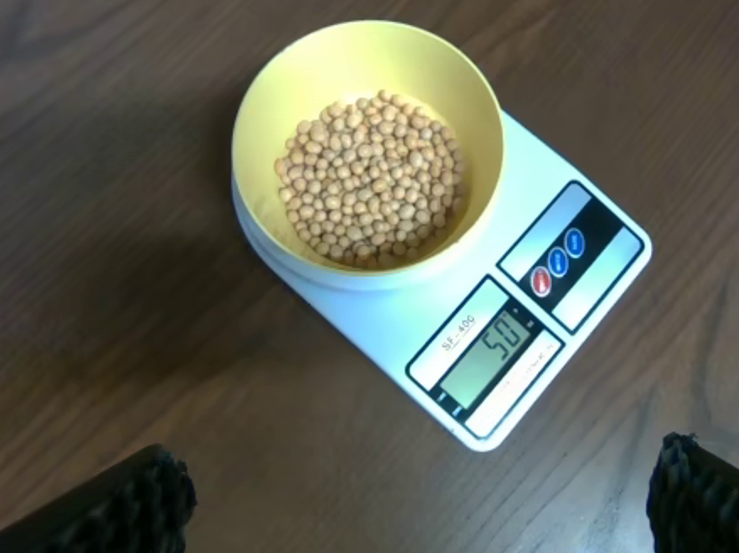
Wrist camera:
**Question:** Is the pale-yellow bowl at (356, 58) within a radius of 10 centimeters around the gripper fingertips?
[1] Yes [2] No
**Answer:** 2

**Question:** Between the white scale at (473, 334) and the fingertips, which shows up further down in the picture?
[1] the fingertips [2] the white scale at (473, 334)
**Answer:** 1

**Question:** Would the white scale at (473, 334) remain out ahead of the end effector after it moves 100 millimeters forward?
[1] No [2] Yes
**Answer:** 2

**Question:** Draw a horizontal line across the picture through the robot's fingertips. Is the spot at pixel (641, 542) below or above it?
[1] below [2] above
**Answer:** 1

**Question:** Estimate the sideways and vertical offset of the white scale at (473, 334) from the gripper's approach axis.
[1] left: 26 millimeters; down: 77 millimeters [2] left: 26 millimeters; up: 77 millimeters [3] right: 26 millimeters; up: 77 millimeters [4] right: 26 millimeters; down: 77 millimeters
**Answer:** 4

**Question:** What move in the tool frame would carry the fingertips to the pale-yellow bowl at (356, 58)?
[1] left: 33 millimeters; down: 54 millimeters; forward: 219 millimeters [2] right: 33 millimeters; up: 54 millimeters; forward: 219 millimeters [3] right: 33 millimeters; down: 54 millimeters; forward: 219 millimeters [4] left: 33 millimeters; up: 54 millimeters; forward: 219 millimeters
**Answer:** 4

